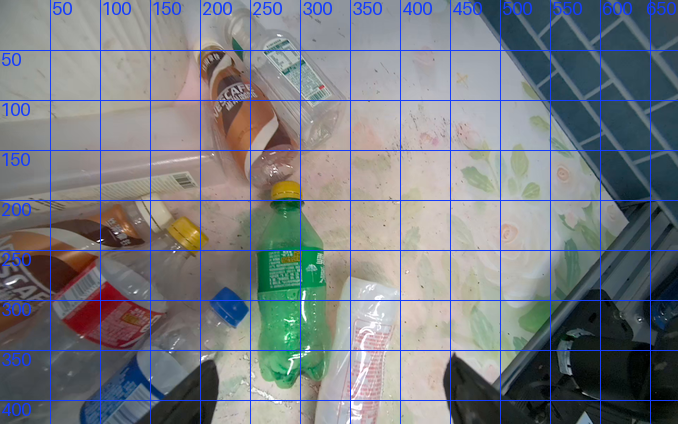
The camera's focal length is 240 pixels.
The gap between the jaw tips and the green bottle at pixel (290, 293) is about 3.8 in.
